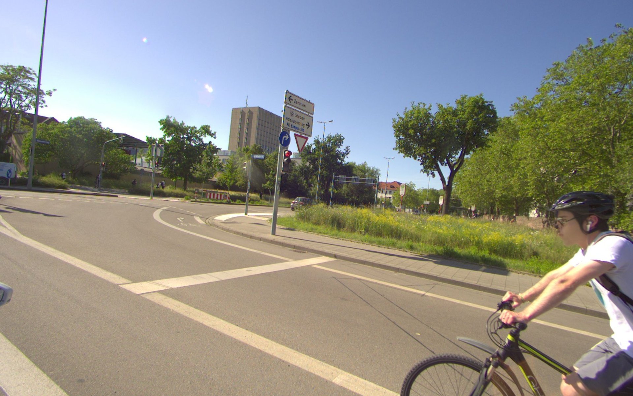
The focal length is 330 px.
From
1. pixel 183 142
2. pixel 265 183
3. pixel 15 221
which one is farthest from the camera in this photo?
pixel 265 183

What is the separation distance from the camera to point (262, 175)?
68.8 m

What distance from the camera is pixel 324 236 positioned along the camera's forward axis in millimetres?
13476

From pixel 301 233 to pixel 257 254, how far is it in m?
5.02

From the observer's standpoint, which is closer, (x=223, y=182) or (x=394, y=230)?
(x=394, y=230)

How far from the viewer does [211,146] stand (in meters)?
53.6

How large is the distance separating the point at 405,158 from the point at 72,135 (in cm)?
3744

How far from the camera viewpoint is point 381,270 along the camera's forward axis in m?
8.82

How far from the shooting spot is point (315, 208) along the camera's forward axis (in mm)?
16620

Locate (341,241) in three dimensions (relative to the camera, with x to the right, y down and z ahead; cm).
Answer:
(93, 130, 1267)

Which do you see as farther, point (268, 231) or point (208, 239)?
point (268, 231)

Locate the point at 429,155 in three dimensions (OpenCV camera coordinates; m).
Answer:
(8.35, -3.70, 24.45)

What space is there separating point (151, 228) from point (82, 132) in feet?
120

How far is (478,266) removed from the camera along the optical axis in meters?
10.4

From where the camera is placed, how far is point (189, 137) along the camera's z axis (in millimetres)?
56196

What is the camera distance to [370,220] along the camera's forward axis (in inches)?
588

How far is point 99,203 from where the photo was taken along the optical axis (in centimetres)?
1636

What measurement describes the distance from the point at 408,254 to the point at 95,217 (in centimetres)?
1135

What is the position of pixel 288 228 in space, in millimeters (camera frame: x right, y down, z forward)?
(-1338, 956, 14697)

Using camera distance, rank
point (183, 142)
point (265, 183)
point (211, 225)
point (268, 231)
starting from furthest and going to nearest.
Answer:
point (265, 183)
point (183, 142)
point (211, 225)
point (268, 231)

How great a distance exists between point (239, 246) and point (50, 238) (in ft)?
14.6

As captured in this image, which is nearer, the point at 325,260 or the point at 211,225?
the point at 325,260

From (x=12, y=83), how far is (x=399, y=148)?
200 feet
